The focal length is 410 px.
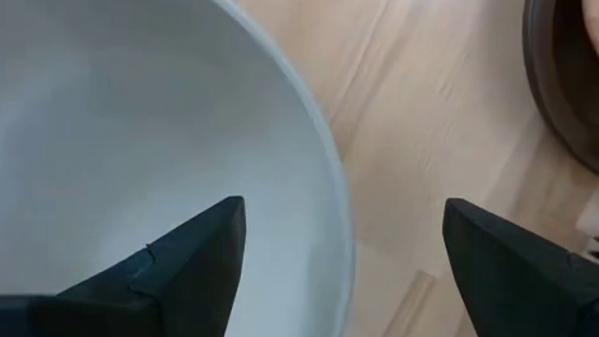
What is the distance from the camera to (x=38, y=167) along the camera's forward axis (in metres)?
0.171

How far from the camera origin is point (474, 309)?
0.091 meters

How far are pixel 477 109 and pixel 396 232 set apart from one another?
64 mm

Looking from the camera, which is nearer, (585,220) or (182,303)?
(182,303)

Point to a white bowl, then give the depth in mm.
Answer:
[55,133], 169 mm

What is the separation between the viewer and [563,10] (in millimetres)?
153

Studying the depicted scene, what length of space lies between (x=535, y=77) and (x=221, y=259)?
0.454ft

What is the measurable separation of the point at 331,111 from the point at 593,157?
0.107 metres

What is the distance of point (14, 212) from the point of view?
174mm

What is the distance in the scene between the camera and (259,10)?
16.4 centimetres

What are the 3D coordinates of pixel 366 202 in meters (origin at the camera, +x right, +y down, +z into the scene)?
(0.029, 0.015, 0.180)

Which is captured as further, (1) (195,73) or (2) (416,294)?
(2) (416,294)

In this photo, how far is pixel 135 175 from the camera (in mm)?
173

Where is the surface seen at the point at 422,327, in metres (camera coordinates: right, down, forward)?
(0.057, 0.073, 0.191)

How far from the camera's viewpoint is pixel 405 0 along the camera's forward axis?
0.166 meters

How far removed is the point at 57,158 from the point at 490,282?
0.165 metres

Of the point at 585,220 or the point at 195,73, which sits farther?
the point at 585,220

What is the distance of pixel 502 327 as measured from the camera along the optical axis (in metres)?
0.080
